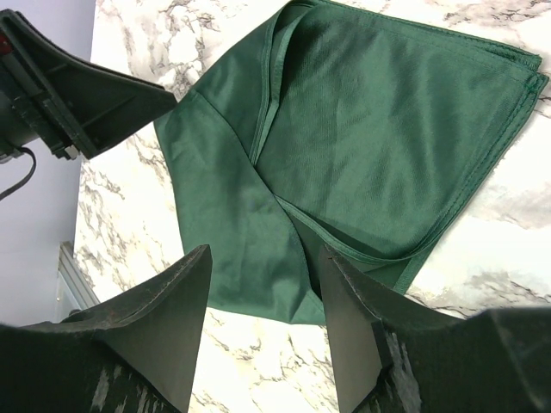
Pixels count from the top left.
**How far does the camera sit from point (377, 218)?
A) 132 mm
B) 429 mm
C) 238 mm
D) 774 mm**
C

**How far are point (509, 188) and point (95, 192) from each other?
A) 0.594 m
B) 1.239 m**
A

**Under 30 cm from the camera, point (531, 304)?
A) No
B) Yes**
B

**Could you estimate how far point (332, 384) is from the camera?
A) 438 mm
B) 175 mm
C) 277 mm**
C

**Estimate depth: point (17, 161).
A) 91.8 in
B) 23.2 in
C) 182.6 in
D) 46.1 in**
B

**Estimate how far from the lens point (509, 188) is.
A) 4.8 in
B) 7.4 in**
B

